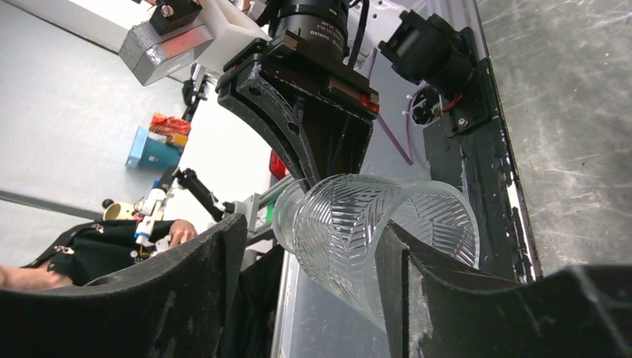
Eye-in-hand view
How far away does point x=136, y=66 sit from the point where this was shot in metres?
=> 0.18
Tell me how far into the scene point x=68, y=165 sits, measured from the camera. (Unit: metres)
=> 2.40
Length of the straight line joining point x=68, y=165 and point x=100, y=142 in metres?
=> 0.28
